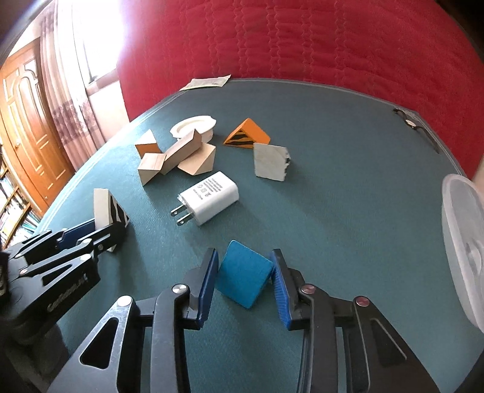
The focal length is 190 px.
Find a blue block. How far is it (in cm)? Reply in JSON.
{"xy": [244, 272], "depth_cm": 10.5}
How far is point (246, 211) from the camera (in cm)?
16.2
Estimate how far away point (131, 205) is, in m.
0.182
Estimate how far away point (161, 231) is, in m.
0.157
